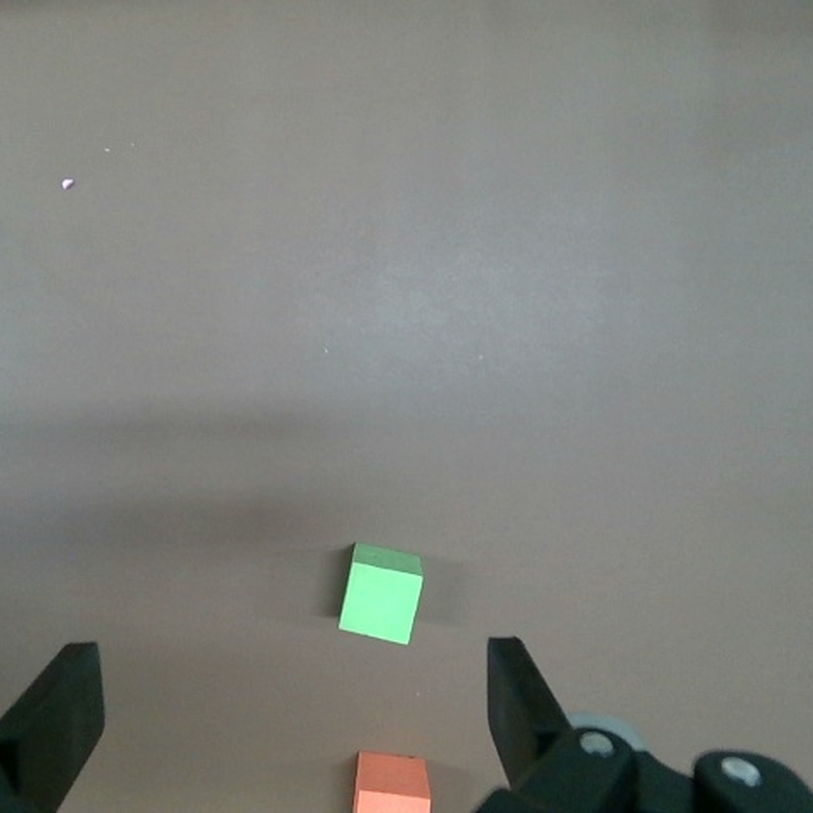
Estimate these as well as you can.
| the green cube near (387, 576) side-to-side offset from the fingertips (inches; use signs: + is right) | 2.1 |
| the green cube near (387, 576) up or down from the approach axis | down |
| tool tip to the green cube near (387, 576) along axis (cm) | 36.8 |
